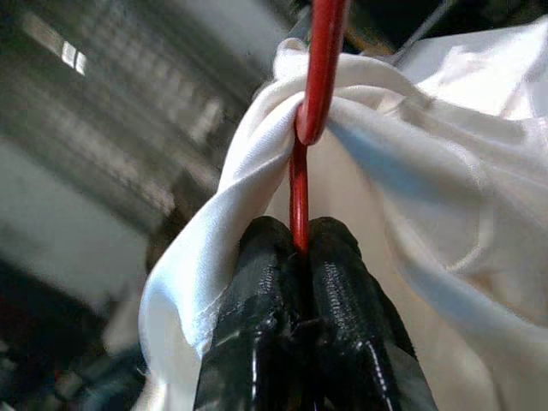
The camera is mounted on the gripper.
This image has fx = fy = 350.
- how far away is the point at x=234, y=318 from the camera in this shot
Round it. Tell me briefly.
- Roughly 0.06 m.
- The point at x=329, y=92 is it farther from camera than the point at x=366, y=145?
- no
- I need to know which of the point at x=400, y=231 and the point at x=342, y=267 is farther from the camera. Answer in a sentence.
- The point at x=400, y=231 is the farther one.
